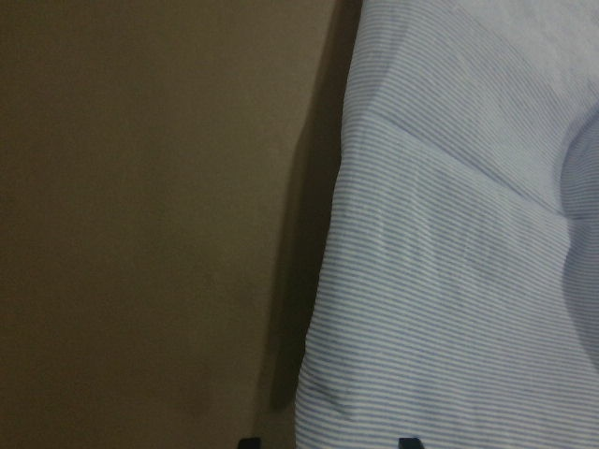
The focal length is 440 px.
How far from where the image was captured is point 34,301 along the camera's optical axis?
0.143 meters

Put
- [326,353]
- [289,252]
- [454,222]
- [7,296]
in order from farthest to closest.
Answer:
[454,222] > [289,252] > [326,353] > [7,296]

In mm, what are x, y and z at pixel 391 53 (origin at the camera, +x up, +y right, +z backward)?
(83, 44, -208)

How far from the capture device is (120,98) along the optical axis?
162 millimetres

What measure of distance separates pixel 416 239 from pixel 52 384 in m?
0.150

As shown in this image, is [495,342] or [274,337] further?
[495,342]

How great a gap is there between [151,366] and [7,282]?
0.055 metres

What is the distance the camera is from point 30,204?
0.145 metres

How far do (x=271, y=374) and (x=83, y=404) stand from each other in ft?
0.227

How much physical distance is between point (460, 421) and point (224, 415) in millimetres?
102

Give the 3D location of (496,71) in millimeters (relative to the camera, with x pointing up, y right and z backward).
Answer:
(89, 112, -249)

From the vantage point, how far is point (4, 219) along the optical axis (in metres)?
0.142

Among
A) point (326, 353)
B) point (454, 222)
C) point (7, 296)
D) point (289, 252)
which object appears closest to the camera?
point (7, 296)

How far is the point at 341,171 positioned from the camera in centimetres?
18.6

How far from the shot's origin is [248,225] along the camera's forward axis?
180mm

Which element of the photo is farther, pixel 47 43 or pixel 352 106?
pixel 352 106

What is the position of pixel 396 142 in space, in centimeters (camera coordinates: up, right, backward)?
(3.9, 4.4, -19.9)

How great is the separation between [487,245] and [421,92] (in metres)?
0.084

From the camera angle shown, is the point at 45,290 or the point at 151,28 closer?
the point at 45,290

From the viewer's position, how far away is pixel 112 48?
163mm

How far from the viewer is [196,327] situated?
0.166 meters

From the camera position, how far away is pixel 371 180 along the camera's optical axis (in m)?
0.186

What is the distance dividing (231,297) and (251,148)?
63 mm
